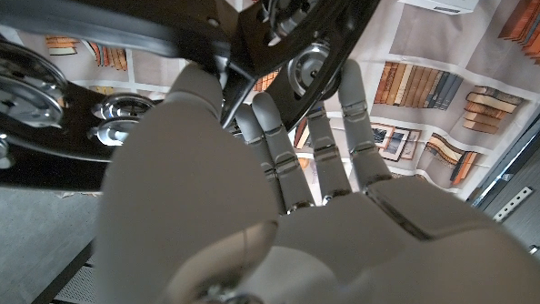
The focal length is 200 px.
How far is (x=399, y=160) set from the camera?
2.132 feet

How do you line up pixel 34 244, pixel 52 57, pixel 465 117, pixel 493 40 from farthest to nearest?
pixel 34 244, pixel 52 57, pixel 465 117, pixel 493 40

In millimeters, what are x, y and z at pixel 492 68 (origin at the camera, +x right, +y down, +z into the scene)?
(556, -191, 509)

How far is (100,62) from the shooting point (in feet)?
2.032

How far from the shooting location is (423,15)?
50.2 cm

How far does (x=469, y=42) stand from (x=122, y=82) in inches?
37.39

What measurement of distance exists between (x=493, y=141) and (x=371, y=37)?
452mm

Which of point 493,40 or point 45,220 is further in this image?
point 45,220

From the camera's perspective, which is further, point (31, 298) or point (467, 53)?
point (31, 298)

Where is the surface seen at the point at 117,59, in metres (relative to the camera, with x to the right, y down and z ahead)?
(-0.448, -0.249, 0.599)

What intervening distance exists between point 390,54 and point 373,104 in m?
0.124

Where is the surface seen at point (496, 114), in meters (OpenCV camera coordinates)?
(0.603, -0.092, 0.540)

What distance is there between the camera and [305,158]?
68.9cm

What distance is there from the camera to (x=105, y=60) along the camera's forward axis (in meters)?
0.612

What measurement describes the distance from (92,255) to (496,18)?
2.096 meters

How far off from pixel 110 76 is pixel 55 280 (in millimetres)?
1306

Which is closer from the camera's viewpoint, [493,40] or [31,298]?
[493,40]

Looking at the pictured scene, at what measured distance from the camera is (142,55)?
0.591 m

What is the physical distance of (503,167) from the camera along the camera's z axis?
0.643 metres

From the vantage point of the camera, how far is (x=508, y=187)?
0.793 metres

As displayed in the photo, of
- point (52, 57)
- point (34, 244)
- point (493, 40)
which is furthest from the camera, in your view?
point (34, 244)

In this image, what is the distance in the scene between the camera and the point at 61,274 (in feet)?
3.937

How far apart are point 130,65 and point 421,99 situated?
84.9 cm
